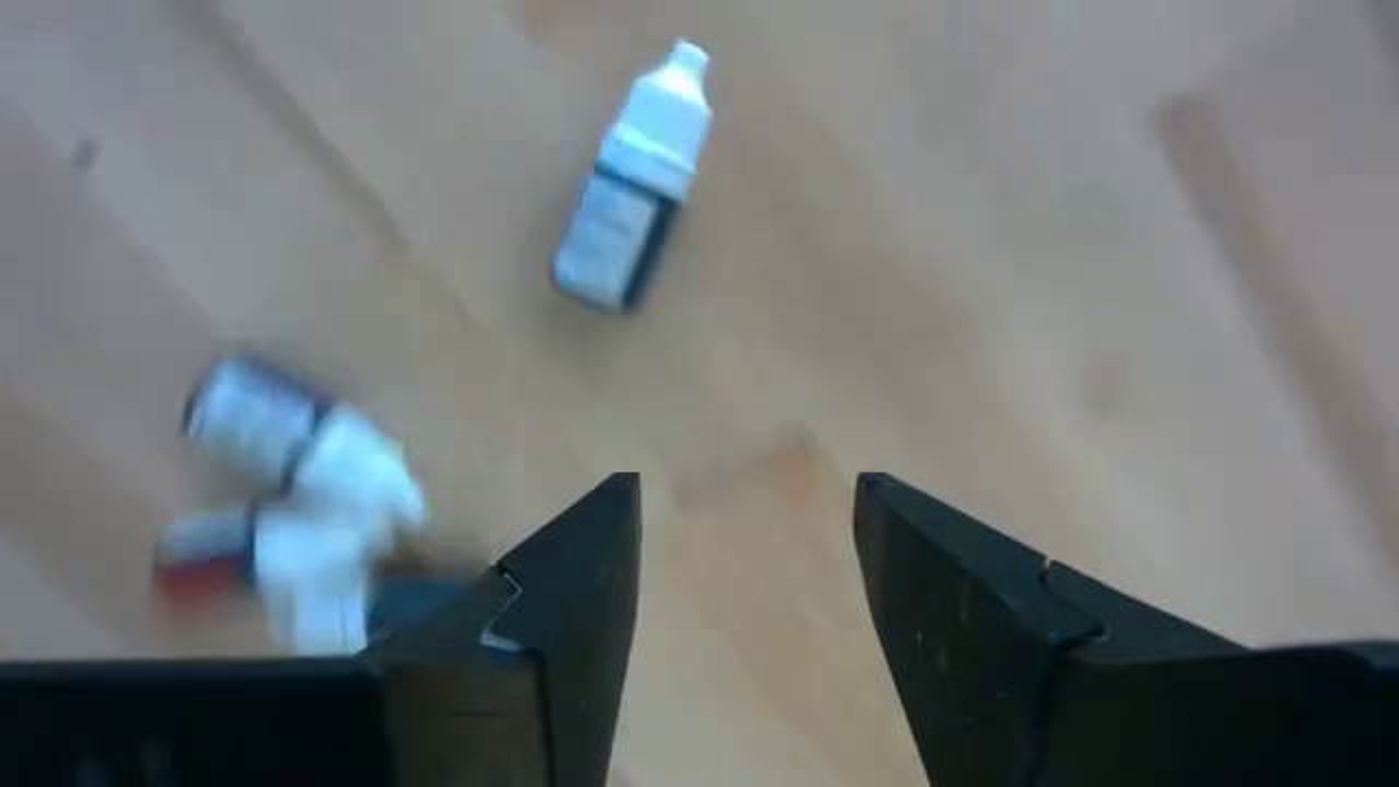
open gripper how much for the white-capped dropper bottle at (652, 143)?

1.6 cm

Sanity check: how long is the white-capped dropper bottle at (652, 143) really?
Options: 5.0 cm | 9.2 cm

5.0 cm

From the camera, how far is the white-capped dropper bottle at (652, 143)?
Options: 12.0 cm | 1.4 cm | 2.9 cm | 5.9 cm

12.0 cm

